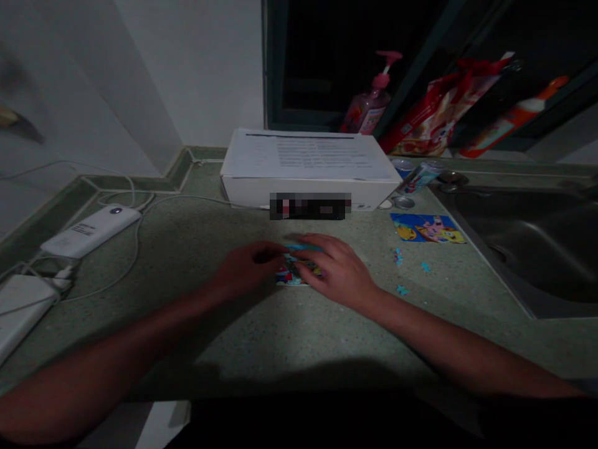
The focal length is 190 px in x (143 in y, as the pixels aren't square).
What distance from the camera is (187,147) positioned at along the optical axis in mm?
506

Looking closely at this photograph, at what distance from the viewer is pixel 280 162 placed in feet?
1.239

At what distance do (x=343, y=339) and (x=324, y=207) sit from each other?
11.57 inches

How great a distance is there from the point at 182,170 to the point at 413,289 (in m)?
0.628

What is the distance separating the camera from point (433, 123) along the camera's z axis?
1.615ft

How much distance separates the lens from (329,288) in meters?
0.268

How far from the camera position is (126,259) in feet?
1.099

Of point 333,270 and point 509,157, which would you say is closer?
point 333,270

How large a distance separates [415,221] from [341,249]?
30.4cm

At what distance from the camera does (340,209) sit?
0.407 meters

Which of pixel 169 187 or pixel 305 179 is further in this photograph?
pixel 169 187

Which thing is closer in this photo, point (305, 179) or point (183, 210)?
point (305, 179)

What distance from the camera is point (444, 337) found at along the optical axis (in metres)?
0.254

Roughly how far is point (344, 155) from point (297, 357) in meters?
0.477

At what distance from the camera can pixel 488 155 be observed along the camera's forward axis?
0.690 m

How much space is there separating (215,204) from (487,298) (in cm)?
59.2

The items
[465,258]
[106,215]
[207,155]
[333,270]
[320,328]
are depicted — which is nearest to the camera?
[333,270]

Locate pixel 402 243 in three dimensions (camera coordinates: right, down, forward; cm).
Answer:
(22.4, 5.5, 43.2)

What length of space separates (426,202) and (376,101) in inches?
13.75

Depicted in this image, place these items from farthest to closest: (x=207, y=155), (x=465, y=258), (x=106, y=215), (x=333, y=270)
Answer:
(x=207, y=155) > (x=465, y=258) > (x=106, y=215) > (x=333, y=270)

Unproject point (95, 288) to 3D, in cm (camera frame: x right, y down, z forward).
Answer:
(-33.7, 13.9, 30.1)

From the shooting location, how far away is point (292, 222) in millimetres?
436

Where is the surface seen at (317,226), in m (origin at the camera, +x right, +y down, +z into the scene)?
(0.041, 0.006, 0.434)
